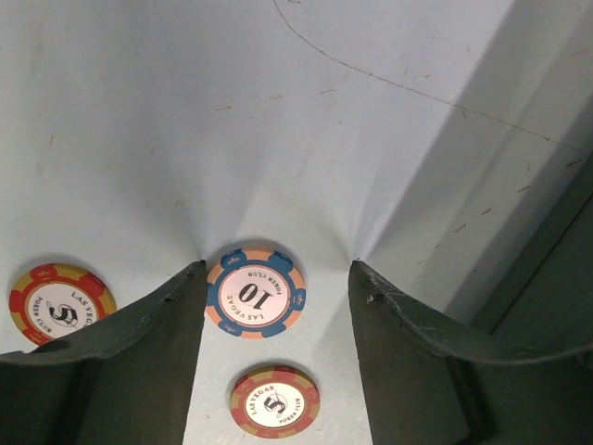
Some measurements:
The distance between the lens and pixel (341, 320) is 164 mm.
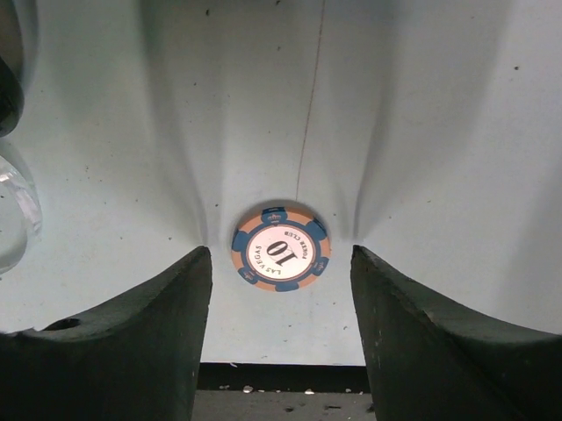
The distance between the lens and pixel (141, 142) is 132 mm.
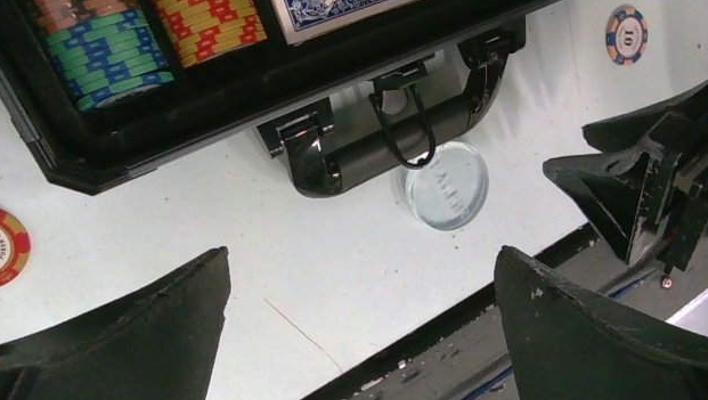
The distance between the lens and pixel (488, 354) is 359 mm.
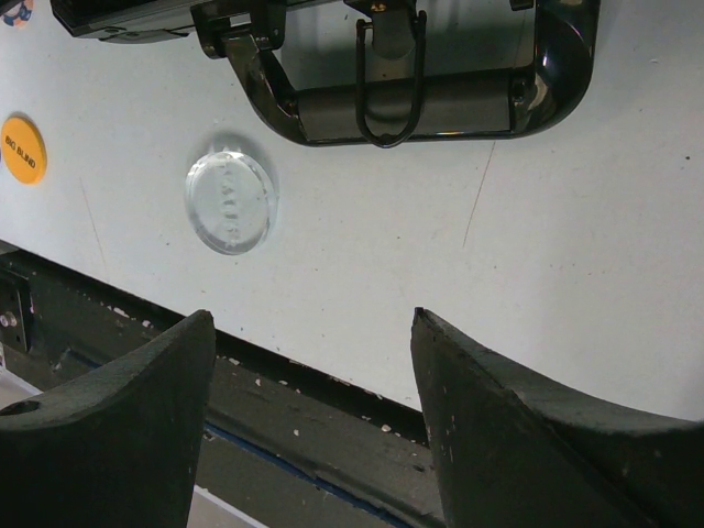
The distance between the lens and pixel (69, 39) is 278 mm.
